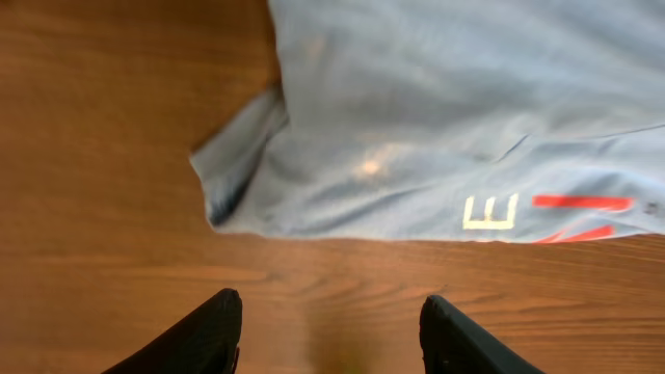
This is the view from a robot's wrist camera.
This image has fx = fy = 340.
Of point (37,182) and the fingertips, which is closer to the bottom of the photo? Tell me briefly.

The fingertips are closer to the bottom edge than point (37,182).

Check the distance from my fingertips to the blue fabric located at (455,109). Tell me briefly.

Distance from the fingertips to the blue fabric: 138mm.

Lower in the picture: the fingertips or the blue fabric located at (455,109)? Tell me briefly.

In the picture, the fingertips appear lower than the blue fabric located at (455,109).

